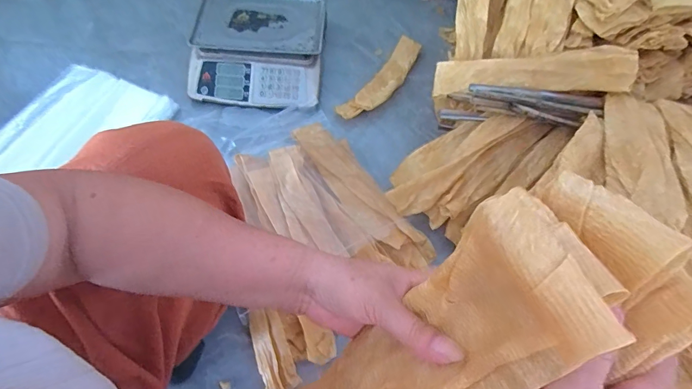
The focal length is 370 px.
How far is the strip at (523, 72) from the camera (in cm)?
74.9
